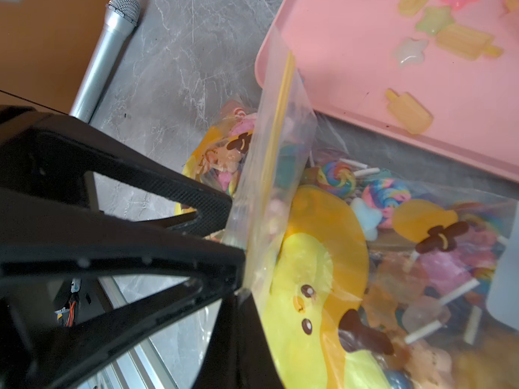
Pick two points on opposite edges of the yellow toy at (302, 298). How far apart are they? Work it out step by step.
True size ≈ 6.5 cm
Edges: (264, 308), (366, 282)
Size in pixels = √((366 - 264)² + (308 - 282)²) = 105 px
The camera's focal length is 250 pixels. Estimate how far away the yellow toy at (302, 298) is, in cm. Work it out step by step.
Depth = focal length × true size / size in pixels = 250 × 6.5 / 105 = 15.5 cm
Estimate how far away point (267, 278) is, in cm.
15.9
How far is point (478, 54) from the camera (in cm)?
16.1
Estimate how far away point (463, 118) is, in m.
0.159
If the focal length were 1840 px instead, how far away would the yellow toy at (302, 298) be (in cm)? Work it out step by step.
Depth = focal length × true size / size in pixels = 1840 × 6.5 / 105 = 113.9 cm
